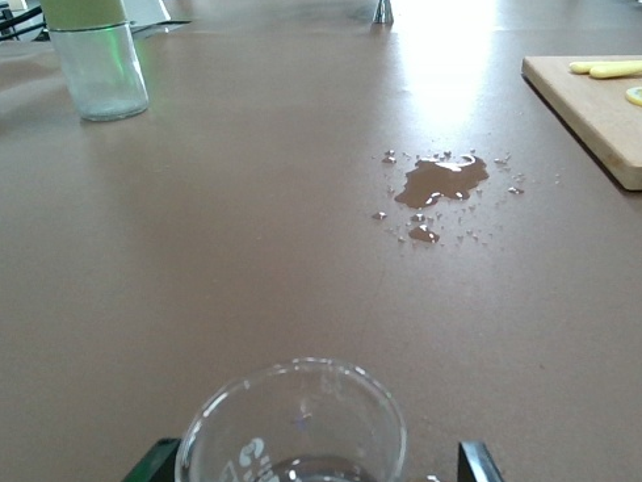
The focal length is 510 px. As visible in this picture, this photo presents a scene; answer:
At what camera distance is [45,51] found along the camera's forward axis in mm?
856

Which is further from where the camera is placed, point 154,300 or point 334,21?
point 334,21

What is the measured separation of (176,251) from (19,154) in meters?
0.252

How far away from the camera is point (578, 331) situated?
0.692ft

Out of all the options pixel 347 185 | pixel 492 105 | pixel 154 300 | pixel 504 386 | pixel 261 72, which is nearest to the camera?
pixel 504 386

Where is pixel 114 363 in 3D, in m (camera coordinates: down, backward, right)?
(0.052, -0.220, -0.088)

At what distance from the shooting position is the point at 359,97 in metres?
0.546

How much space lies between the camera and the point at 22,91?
0.645 metres

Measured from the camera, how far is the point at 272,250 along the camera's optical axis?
0.954 ft

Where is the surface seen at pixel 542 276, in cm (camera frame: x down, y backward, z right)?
(1.8, -24.7, 11.2)

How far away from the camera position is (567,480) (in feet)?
0.501

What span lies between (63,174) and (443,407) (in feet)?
1.165

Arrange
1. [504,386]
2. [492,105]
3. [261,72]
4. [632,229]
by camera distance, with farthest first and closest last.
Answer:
[261,72] > [492,105] > [632,229] > [504,386]

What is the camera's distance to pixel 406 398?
188mm

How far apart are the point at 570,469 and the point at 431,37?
2.560 feet

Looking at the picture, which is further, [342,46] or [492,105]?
[342,46]

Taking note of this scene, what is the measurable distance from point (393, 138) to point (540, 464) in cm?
31.8

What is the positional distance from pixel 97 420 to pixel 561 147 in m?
0.365

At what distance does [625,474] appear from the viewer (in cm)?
15.2

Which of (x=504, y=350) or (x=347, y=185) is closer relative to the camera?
(x=504, y=350)

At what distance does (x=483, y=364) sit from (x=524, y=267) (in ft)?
0.253

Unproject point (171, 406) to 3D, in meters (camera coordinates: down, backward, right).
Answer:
(0.064, -0.196, -0.057)

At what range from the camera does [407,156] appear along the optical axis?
39.6 cm
